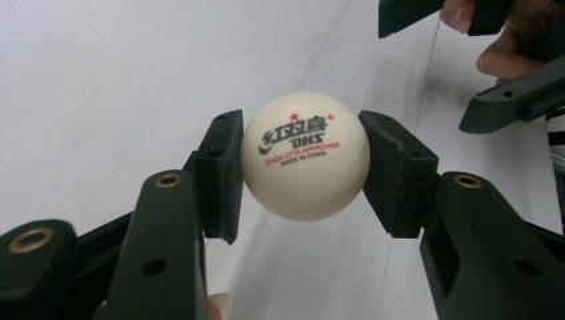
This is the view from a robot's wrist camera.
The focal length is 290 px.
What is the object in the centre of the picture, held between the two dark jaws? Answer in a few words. A white ping-pong ball
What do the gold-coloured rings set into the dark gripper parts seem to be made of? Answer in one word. Metal
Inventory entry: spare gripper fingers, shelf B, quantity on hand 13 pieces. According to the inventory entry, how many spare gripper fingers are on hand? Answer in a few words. 13 pieces
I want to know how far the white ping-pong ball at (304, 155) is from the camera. I'd estimate 0.071 metres.
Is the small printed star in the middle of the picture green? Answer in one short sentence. No, the star is red.
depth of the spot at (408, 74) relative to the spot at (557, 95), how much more Looks like 0.140 metres.
